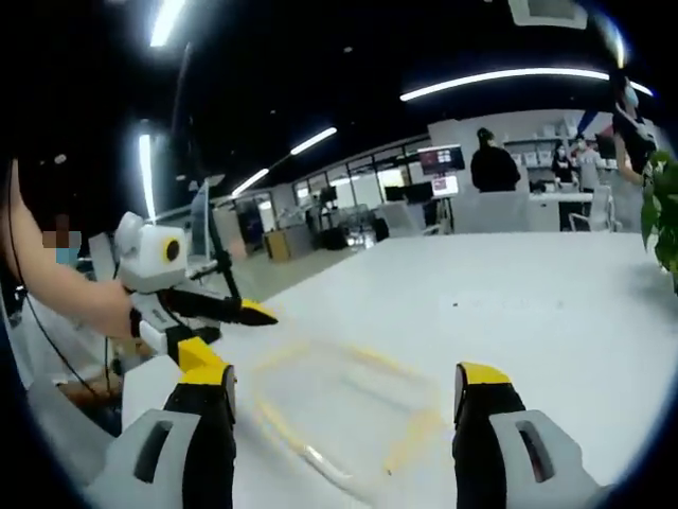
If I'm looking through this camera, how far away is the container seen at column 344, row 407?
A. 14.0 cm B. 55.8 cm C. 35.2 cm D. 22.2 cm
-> D
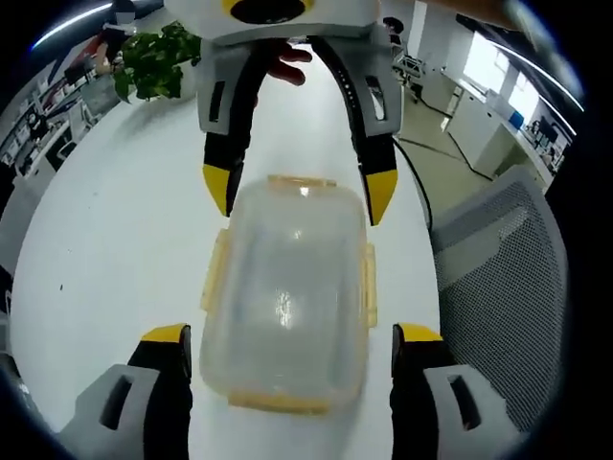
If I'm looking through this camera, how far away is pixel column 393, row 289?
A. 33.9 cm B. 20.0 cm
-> B
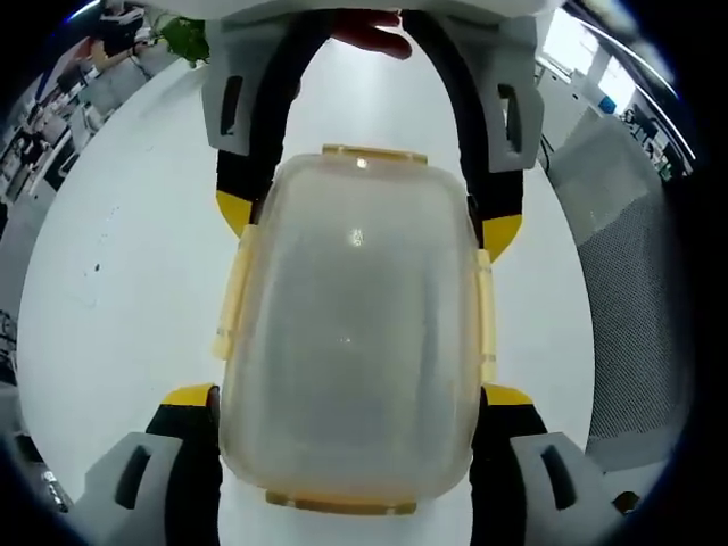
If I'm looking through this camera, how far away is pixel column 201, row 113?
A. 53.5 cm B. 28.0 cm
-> B
